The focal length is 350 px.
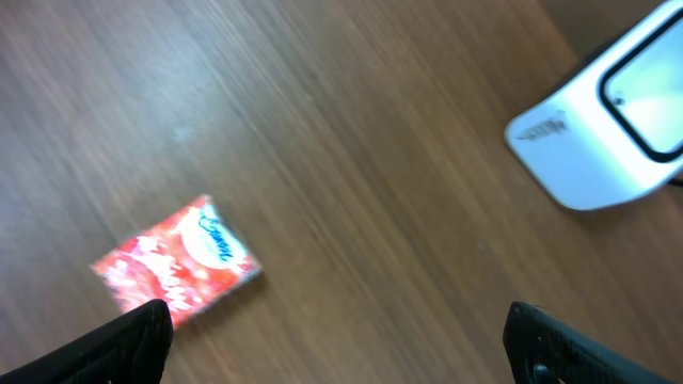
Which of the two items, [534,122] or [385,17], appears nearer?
[534,122]

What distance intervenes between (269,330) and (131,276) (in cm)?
8.6

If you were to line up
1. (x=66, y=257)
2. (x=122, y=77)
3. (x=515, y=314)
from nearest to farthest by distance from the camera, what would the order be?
(x=515, y=314) → (x=66, y=257) → (x=122, y=77)

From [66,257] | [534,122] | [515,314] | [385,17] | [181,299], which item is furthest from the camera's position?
[385,17]

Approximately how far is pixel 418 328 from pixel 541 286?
104 mm

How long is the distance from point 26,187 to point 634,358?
438 millimetres

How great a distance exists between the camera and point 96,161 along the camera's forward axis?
21.0 centimetres

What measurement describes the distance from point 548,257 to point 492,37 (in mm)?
185

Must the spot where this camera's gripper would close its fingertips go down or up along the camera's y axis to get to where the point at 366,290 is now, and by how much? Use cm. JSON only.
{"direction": "down", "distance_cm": 3.2}

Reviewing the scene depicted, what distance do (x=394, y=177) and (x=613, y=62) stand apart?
0.157 metres

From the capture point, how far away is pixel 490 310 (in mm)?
248

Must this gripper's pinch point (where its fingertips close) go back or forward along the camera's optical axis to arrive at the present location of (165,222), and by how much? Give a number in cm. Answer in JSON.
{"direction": "forward", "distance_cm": 8.7}

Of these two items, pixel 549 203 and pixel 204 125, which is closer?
pixel 204 125

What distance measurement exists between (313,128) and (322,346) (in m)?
0.145

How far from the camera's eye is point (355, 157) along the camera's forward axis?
0.808 ft

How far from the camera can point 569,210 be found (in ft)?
0.909

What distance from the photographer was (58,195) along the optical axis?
0.665 ft

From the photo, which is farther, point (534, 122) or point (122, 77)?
point (534, 122)

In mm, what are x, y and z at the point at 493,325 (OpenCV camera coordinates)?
(111, 97, 246)

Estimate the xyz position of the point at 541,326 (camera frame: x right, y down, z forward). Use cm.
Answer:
(4.7, 3.1, 7.8)

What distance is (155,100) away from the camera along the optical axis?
224mm

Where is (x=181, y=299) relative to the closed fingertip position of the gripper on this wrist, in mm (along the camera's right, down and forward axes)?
(-80, 21, 82)

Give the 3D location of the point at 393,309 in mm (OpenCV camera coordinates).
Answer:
(37, 80, 233)

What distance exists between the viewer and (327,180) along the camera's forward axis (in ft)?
0.783

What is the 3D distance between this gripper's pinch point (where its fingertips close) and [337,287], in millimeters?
136

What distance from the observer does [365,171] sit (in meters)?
0.246

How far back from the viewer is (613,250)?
0.279 metres
